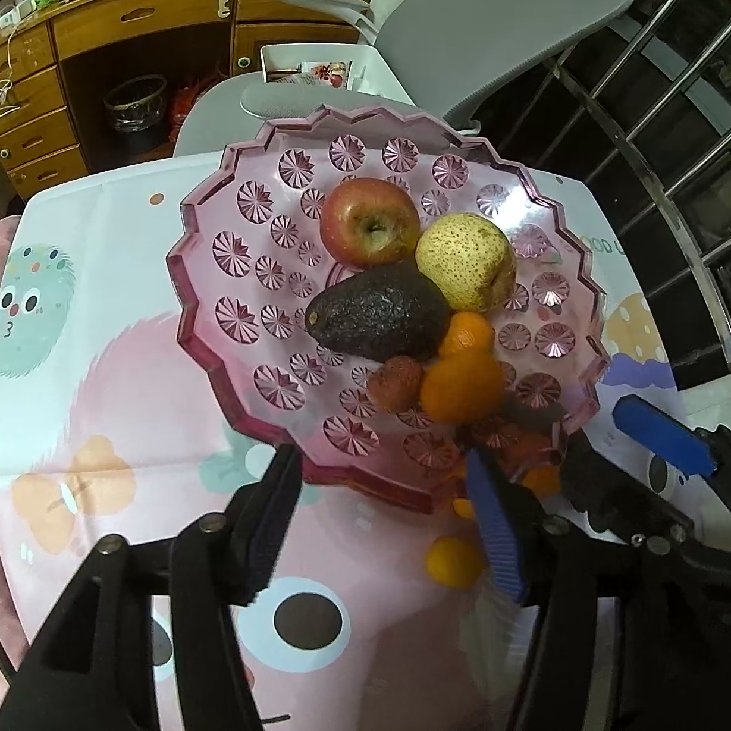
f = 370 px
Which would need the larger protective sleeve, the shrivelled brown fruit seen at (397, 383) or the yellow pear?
the yellow pear

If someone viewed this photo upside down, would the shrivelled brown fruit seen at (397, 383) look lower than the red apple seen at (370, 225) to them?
no

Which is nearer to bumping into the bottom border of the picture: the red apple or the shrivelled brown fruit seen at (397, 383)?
the shrivelled brown fruit

